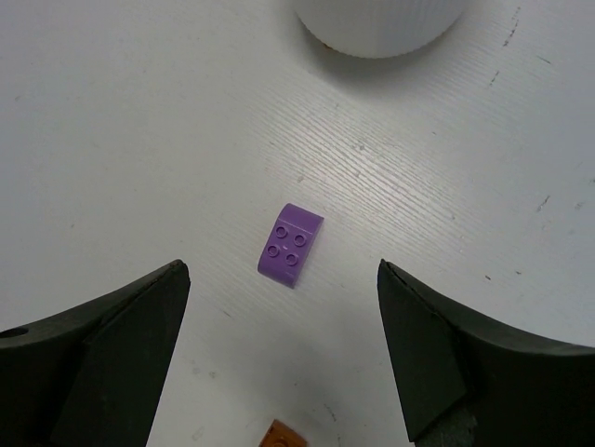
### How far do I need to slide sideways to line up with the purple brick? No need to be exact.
4 mm to the right

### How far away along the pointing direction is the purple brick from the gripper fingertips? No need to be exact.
98 mm

